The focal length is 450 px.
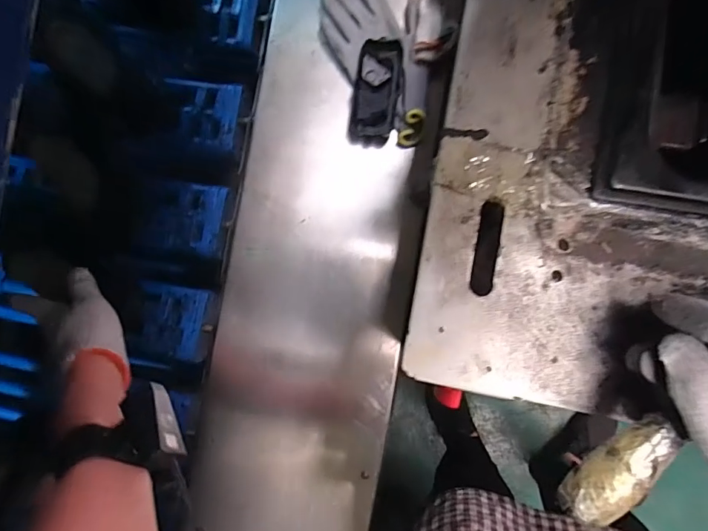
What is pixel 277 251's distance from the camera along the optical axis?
558mm

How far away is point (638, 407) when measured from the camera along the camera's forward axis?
0.346 meters

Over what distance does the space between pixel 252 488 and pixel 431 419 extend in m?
0.746

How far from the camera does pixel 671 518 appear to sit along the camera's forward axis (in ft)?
4.299

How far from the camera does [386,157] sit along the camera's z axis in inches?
21.42

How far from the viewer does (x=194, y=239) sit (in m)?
0.607

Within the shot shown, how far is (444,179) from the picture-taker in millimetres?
381

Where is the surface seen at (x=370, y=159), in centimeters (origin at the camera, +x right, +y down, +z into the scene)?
(2.0, -12.8, 54.6)

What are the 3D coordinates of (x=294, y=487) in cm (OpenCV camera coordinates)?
(-7.3, 27.0, 54.8)

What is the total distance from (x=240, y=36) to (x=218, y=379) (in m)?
0.450

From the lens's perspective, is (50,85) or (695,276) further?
(50,85)

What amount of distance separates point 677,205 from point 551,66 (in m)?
0.149

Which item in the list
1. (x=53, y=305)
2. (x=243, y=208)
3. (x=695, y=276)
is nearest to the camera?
(x=695, y=276)

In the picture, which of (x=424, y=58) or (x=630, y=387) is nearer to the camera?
(x=630, y=387)

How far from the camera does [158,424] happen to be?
36.4 centimetres

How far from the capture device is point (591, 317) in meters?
0.358

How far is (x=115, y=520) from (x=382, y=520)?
104.8cm

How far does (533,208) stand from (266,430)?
0.399m

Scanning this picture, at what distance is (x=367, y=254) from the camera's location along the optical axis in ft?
1.769

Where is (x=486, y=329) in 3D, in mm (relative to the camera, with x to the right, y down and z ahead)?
(108, 53, 369)

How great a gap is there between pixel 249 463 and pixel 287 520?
0.082 meters

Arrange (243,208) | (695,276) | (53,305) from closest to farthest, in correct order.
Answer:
(695,276) → (53,305) → (243,208)
